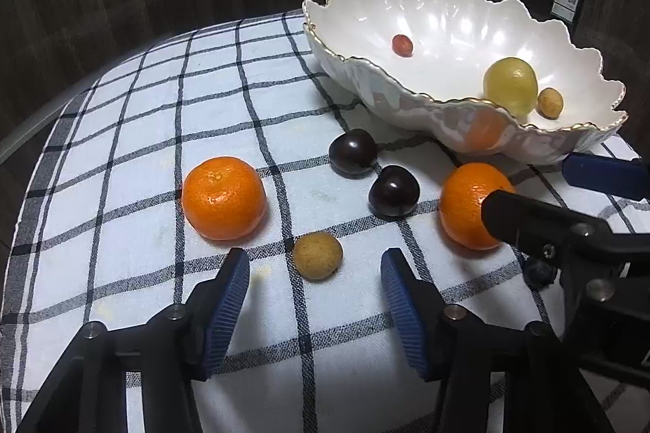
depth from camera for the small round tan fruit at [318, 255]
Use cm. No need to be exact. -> Approximately 13 cm
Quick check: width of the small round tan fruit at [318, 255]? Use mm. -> Approximately 24 mm
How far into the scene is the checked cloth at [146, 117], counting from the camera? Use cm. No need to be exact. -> Approximately 23 cm
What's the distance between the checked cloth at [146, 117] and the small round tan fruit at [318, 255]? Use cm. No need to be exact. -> Approximately 20 cm
